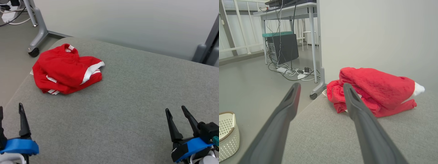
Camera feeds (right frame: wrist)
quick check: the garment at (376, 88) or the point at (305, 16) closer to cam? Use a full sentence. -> Out of the garment at (376, 88) and the point at (305, 16), closest to the camera is the garment at (376, 88).
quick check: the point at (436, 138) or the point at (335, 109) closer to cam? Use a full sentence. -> Out of the point at (436, 138) and the point at (335, 109), closest to the camera is the point at (436, 138).
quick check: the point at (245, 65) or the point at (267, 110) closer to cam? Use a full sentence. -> Out of the point at (245, 65) and the point at (267, 110), closest to the camera is the point at (267, 110).
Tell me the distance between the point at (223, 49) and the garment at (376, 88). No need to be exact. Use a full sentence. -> The distance of the point at (223, 49) from the garment at (376, 88) is about 291 centimeters.
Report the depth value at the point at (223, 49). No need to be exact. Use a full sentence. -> The distance between the lens and the point at (223, 49) is 206 centimeters.
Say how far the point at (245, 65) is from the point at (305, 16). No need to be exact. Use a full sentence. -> The Euclidean distance from the point at (245, 65) to the point at (305, 16) measures 171 centimeters.
